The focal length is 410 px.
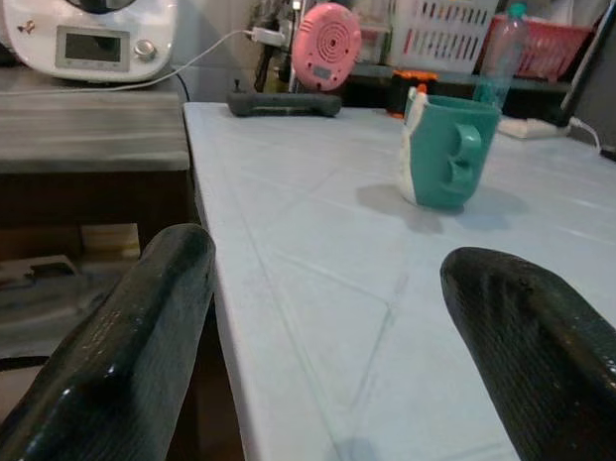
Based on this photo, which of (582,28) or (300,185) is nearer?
(300,185)

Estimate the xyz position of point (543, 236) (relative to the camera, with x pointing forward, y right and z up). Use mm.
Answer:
(361, 212, -5)

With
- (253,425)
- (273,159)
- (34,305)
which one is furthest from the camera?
(34,305)

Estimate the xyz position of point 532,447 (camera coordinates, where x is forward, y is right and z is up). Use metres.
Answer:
(0.069, 0.038, -0.037)

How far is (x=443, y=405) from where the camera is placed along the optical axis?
0.186 m

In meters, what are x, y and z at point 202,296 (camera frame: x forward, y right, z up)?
(0.092, -0.024, -0.015)

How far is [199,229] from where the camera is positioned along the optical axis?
0.097 meters

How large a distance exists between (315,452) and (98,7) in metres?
0.852

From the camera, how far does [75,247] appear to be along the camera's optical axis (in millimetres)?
957

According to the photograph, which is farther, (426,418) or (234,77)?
(234,77)

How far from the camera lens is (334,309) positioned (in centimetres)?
24.0

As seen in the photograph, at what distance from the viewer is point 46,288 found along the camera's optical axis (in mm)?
905

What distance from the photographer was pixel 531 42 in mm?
882

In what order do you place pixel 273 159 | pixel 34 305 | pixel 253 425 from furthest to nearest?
1. pixel 34 305
2. pixel 273 159
3. pixel 253 425

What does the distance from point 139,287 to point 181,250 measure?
0.016 metres

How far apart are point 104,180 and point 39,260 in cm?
61.2

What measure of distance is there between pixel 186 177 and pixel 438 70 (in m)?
0.645

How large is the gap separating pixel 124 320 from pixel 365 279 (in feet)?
0.723

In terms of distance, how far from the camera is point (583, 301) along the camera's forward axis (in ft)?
0.226

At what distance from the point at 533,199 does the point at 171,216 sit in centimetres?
42.5

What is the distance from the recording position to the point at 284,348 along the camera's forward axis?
0.208m

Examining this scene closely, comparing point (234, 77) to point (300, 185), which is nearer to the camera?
point (300, 185)

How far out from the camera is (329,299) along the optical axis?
247 millimetres
